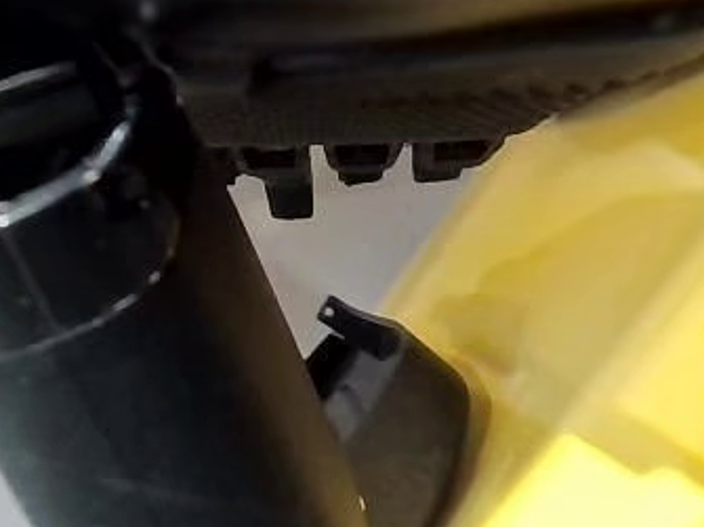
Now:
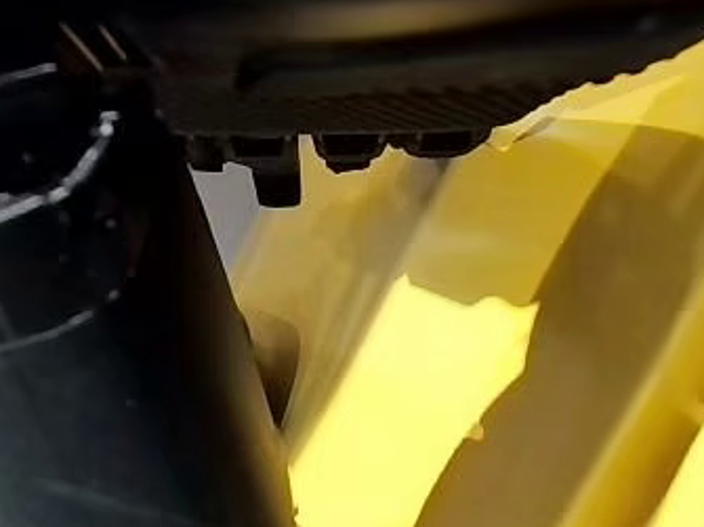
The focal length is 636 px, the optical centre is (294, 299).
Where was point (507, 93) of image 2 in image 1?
on the gripper
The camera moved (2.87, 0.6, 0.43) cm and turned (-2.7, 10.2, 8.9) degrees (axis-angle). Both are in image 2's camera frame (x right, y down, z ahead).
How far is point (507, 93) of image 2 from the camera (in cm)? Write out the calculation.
In image 1: it moves with the camera, so can't triangulate
Depth by eye ≈ 6.2 cm
